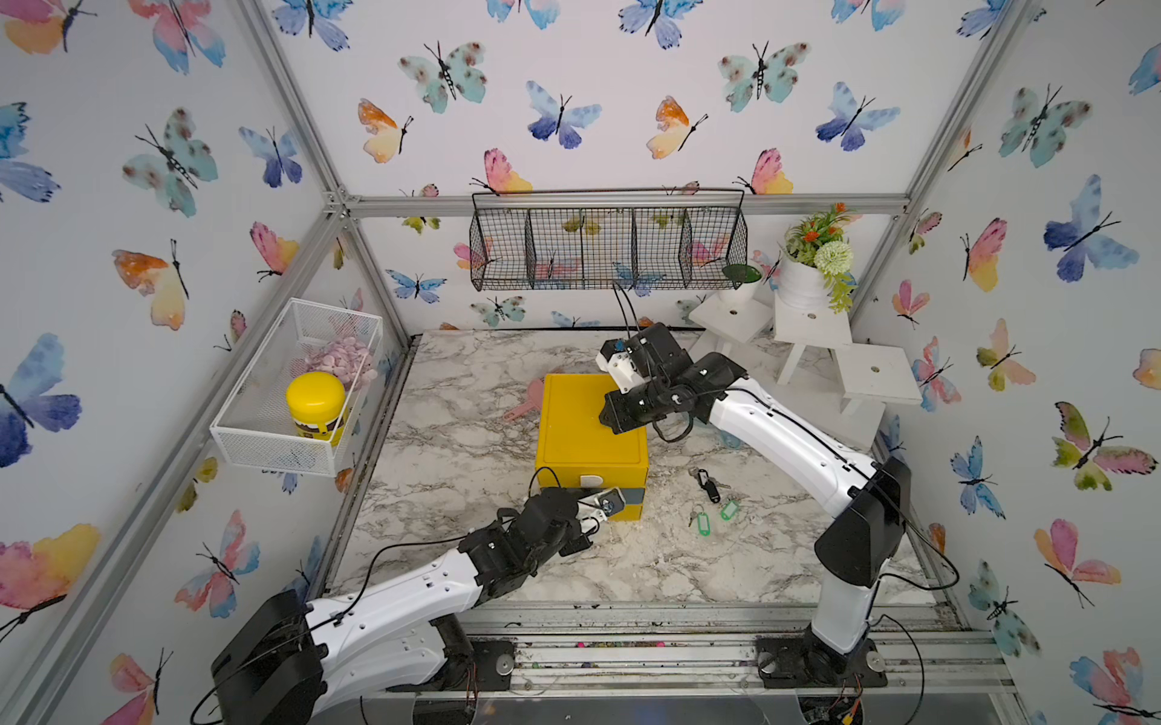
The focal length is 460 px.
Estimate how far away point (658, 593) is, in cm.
83.1
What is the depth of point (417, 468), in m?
0.994
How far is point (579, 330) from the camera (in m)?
1.258
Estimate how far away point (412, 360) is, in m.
1.202
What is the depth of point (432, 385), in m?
1.133
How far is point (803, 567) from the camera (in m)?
0.858
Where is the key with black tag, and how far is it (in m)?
(712, 487), 0.960 m
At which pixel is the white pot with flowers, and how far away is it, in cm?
(816, 270), 86.6 cm
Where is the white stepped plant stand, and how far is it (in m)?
(797, 328), 0.940 m
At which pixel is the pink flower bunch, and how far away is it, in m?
(348, 359), 0.704 m
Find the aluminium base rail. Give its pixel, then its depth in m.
(561, 650), 0.778 m
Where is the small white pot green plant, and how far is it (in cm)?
(741, 279), 103.6 cm
